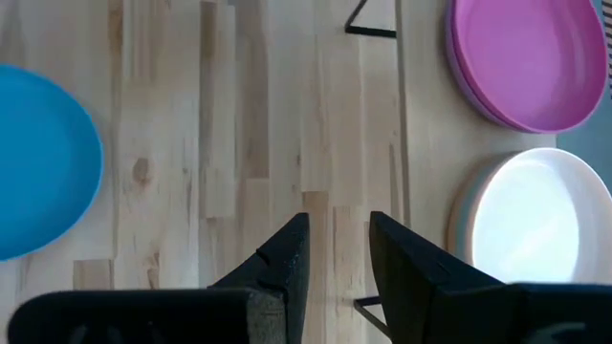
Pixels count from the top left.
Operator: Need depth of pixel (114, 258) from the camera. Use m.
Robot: roughly 0.358 m
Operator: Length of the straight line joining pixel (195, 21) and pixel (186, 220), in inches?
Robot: roughly 10.1 in
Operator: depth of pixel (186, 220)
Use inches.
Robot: roughly 15.0 in
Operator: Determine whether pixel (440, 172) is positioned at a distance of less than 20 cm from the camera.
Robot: nope
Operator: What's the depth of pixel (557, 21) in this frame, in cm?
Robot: roughly 34.4 cm
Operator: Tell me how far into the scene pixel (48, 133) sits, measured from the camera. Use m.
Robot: roughly 0.338 m
